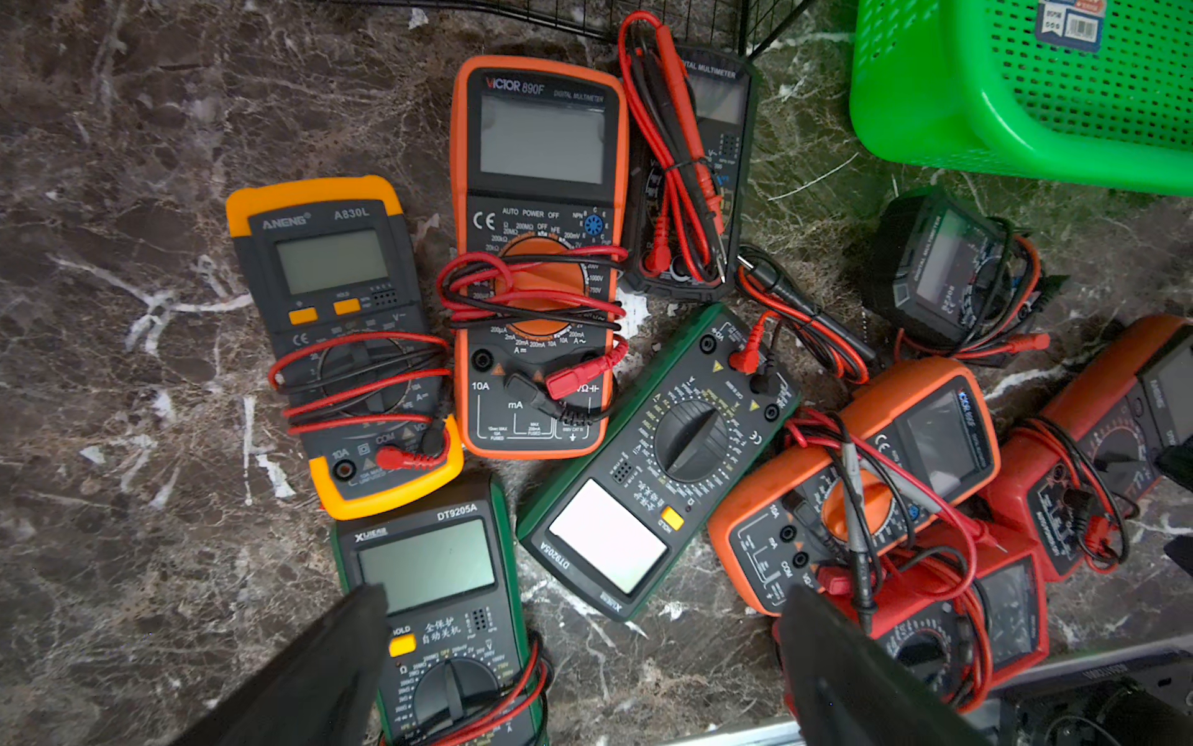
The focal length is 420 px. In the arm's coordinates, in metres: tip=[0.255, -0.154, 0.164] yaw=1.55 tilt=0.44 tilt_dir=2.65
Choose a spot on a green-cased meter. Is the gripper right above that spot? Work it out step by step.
Green-cased meter: pixel (432, 550)
Going straight down, the gripper lands at: (533, 461)
Error right in the picture ≈ -0.051 m
Error up in the picture ≈ -0.044 m
Picture right, in the arm's axes = (cos(yaw), sin(yaw)) = (cos(1.55), sin(1.55)) = (0.021, 1.000)
Picture up, in the arm's axes = (-sin(yaw), cos(yaw)) = (-1.000, 0.021)
Move = error right · picture right + error up · picture up = -0.051 · (0.021, 1.000) + (-0.044) · (-1.000, 0.021) = (0.043, -0.052) m
Goal = tip + move = (0.255, -0.154) + (0.043, -0.052) = (0.298, -0.206) m
Length of the move = √(0.043² + (-0.052)²) = 0.067 m
Lined up (within 0.02 m)? 0.067 ≥ 0.02, so no
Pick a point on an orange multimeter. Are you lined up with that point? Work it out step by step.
Orange multimeter: pixel (540, 120)
Going straight down, the gripper lands at: (533, 461)
Error right in the picture ≈ 0.004 m
Error up in the picture ≈ 0.149 m
Picture right, in the arm's axes = (cos(yaw), sin(yaw)) = (cos(1.55), sin(1.55)) = (0.021, 1.000)
Picture up, in the arm's axes = (-sin(yaw), cos(yaw)) = (-1.000, 0.021)
Move = error right · picture right + error up · picture up = 0.004 · (0.021, 1.000) + 0.149 · (-1.000, 0.021) = (-0.149, 0.007) m
Goal = tip + move = (0.255, -0.154) + (-0.149, 0.007) = (0.106, -0.147) m
Length of the move = √((-0.149)² + 0.007²) = 0.149 m
Lined up (within 0.02 m)? 0.149 ≥ 0.02, so no
